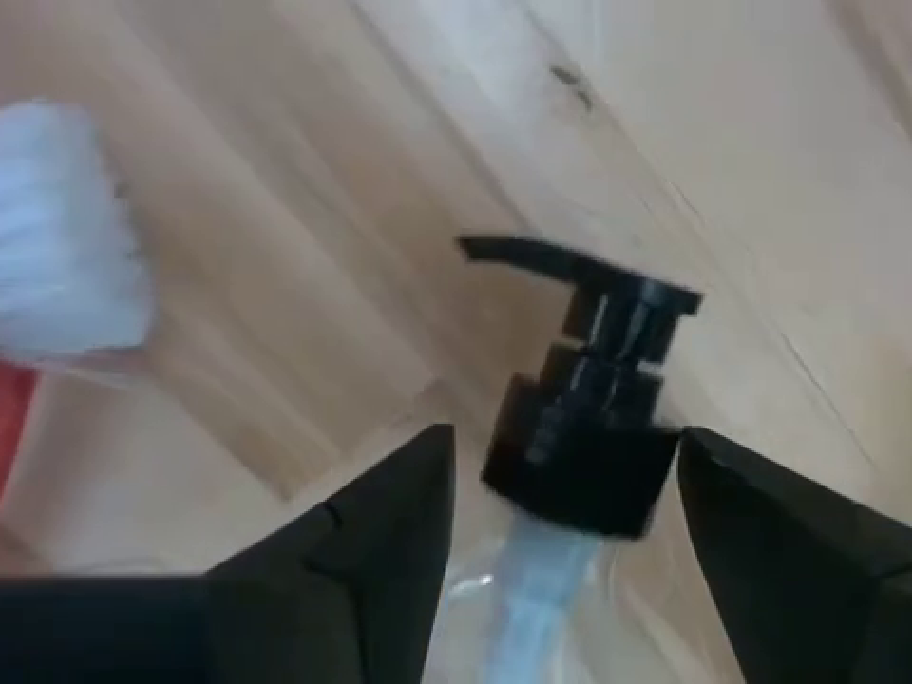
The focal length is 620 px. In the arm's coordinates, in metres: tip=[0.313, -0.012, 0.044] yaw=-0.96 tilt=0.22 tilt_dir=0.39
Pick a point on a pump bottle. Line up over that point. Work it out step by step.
Pump bottle: pixel (578, 428)
Spot straight below the gripper: (572, 451)
Error right in the picture ≈ 0.001 m
Error up in the picture ≈ 0.004 m
Picture right, in the arm's axes = (cos(yaw), sin(yaw)) = (cos(-0.96), sin(-0.96)) = (0.574, -0.819)
Picture up, in the arm's axes = (-sin(yaw), cos(yaw)) = (0.819, 0.574)
Move = error right × picture right + error up × picture up = 0.001 × (0.574, -0.819) + 0.004 × (0.819, 0.574) = (0.004, 0.001) m
Goal = tip + move = (0.313, -0.012) + (0.004, 0.001) = (0.317, -0.011) m
Length of the move = √(0.004² + 0.001²) = 0.004 m
Already lined up (within 0.02 m)? 0.004 < 0.02, so yes
